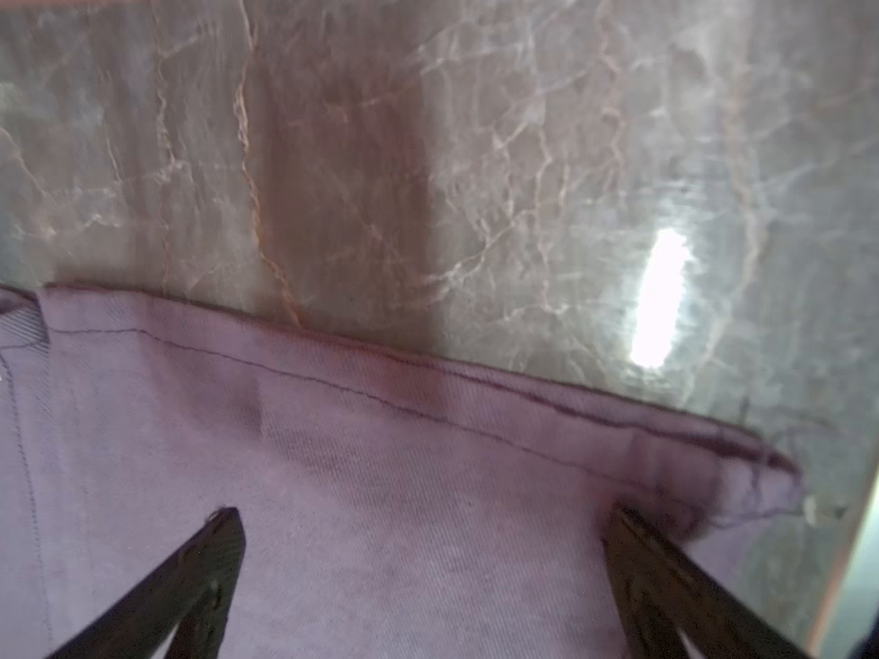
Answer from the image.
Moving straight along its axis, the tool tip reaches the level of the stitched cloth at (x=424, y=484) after 0.018 metres.
